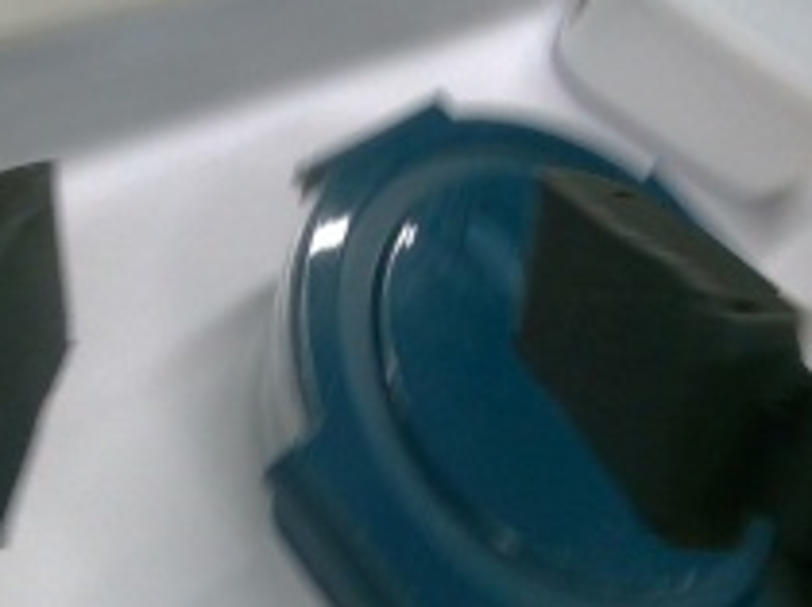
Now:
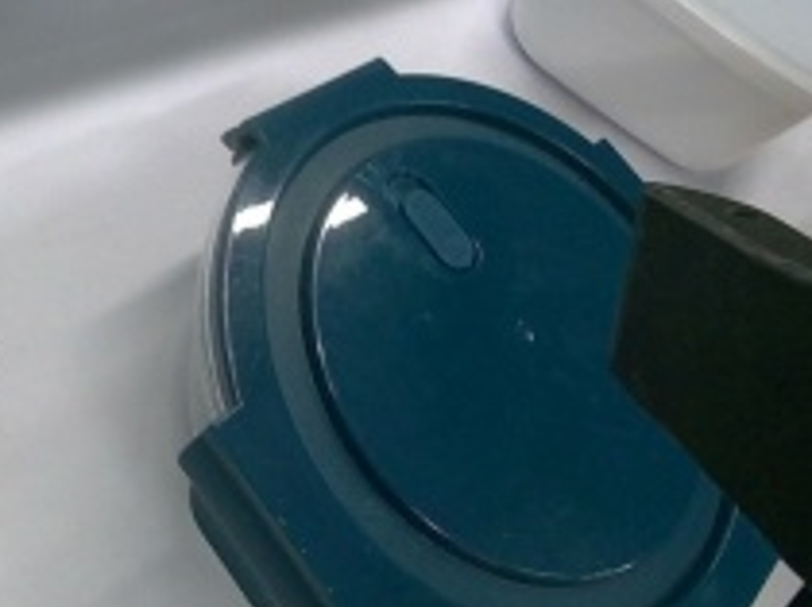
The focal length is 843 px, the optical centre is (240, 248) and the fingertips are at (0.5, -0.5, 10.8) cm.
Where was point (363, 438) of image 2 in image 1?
[436, 456]
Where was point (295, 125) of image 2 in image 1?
[364, 161]
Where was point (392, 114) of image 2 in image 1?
[451, 148]
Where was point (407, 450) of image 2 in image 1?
[477, 467]
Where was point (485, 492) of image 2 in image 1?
[551, 508]
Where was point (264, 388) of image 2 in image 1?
[341, 409]
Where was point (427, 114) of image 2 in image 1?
[484, 148]
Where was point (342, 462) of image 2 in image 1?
[417, 477]
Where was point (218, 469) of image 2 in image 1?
[300, 485]
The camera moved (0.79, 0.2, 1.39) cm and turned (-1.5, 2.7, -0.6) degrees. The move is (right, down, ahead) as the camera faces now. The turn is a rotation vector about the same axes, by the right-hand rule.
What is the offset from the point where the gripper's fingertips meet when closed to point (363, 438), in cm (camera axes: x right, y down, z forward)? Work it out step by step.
In image 1: (436, 456)
Lens distortion: small
Corrected for the turn = (436, 456) rotated by (1.5, -2.7, 0.6) degrees = (391, 433)
Shift in x = 391 - 363 = 28 px
Pixels from centre = 391 - 240 = 151 px
Depth = (focal length · move right - pixels from centre · move ahead) / shift = (843 · 0.79 - 151 · 1.39) / 28 = (665.97 - 209.89) / 28 = 456.08 / 28 = 16.3 cm
Right of the camera = (x - centre x) · depth / focal length = (363 - 240) · 16.3 / 843 = 2.4 cm
Down from the camera = (y - centre y) · depth / focal length = (438 - 248) · 16.3 / 843 = 3.7 cm
From the fingertips = (right, down, depth) - fingertips = (2.4, 3.7, 16.3) - (0.5, -0.5, 10.8) = (1.9, 4.2, 5.5) cm
Between the fingers? no
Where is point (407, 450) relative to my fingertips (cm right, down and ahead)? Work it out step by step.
In image 1: (477, 467)
Lens distortion: small
Corrected for the turn = (477, 467) rotated by (1.5, -2.7, 0.6) degrees = (431, 443)
Shift in x = 431 - 407 = 24 px
Pixels from centre = 431 - 240 = 191 px
Depth = (focal length · move right - pixels from centre · move ahead) / shift = (843 · 0.79 - 191 · 1.39) / 24 = (665.97 - 265.49) / 24 = 400.48 / 24 = 16.7 cm
Right of the camera = (x - centre x) · depth / focal length = (407 - 240) · 16.7 / 843 = 3.3 cm
Down from the camera = (y - centre y) · depth / focal length = (450 - 248) · 16.7 / 843 = 4.0 cm
From the fingertips = (right, down, depth) - fingertips = (3.3, 4.0, 16.7) - (0.5, -0.5, 10.8) = (2.8, 4.5, 5.9) cm
Between the fingers? no
